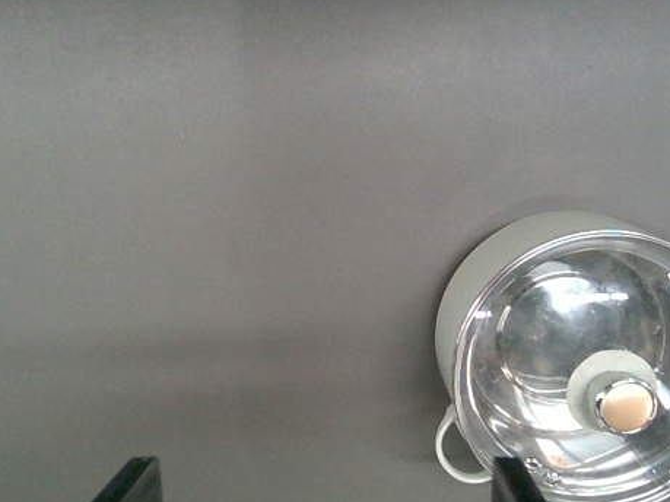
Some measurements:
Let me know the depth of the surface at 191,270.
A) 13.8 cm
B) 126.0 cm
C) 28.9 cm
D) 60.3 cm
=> D
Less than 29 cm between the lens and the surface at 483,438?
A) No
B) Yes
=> A
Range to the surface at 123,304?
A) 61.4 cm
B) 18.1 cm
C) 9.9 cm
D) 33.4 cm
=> A
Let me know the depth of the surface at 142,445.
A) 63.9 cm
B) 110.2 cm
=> A
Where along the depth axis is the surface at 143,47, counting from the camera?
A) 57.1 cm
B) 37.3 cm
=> A
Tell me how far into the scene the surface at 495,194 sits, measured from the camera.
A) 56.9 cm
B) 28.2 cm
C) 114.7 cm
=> A
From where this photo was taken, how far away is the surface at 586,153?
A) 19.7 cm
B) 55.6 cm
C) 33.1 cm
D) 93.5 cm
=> B
